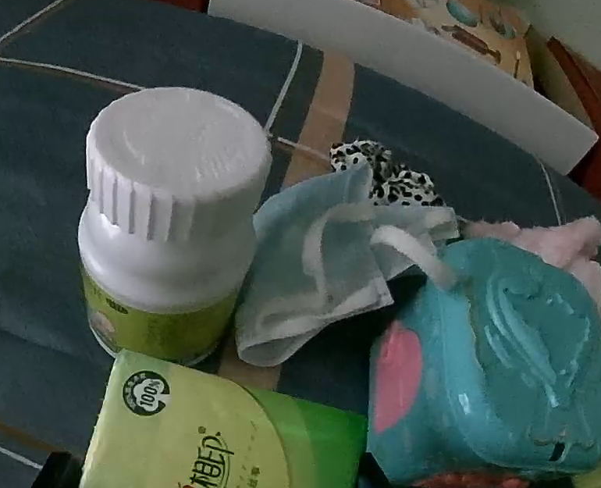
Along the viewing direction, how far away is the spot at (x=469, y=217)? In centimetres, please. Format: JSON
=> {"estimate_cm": 31.0}
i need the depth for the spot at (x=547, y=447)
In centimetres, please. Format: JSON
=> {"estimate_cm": 12.7}
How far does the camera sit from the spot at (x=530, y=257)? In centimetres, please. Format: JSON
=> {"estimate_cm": 17.2}
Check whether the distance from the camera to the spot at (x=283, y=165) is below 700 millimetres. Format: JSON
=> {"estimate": true}
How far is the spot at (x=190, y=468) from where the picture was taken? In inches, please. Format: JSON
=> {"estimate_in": 3.6}
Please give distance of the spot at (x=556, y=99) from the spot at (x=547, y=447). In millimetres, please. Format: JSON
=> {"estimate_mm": 546}
